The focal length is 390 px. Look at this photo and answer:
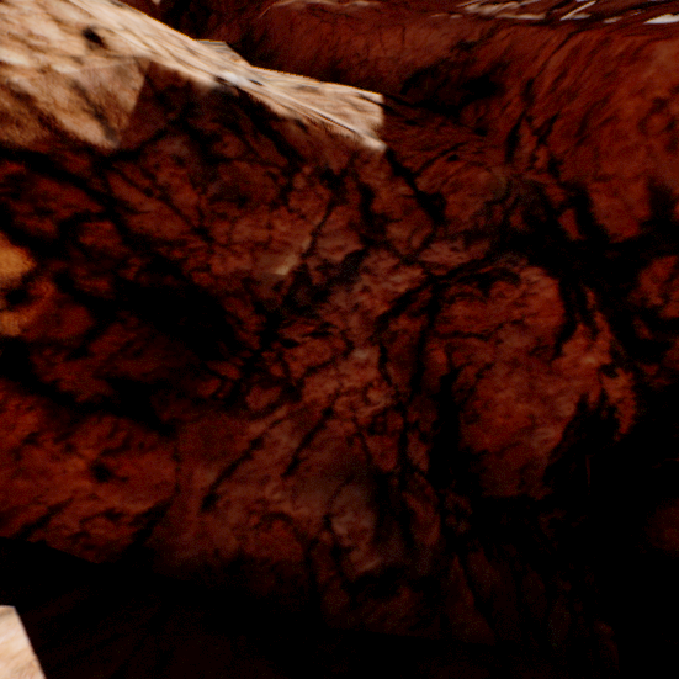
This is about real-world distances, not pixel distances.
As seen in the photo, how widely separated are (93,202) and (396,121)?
14.7 feet

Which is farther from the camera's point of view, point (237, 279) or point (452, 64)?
point (452, 64)

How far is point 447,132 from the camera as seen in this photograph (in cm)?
602

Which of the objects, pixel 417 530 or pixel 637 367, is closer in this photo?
pixel 417 530

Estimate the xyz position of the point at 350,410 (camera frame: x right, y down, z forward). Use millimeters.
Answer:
(127, 826, 4634)

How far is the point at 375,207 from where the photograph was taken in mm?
5205

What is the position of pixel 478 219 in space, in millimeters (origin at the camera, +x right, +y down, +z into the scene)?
(1898, -1636, 5329)

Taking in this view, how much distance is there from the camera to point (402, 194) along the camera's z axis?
537 centimetres

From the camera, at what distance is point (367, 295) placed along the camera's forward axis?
4.90 meters

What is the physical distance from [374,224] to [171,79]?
289 cm

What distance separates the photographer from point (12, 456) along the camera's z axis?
3851 millimetres

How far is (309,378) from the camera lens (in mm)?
4593

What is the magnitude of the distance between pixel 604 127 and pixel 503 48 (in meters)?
2.68

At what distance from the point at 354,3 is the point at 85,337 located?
10.2 metres

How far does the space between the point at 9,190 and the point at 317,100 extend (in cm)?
426

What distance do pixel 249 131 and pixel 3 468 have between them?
4.43 meters

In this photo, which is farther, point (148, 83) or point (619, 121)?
point (619, 121)

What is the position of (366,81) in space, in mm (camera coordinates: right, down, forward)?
(546, -5222, 7764)

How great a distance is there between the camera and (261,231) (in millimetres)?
4656

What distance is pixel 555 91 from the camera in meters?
5.33

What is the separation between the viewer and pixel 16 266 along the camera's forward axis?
3.44 metres
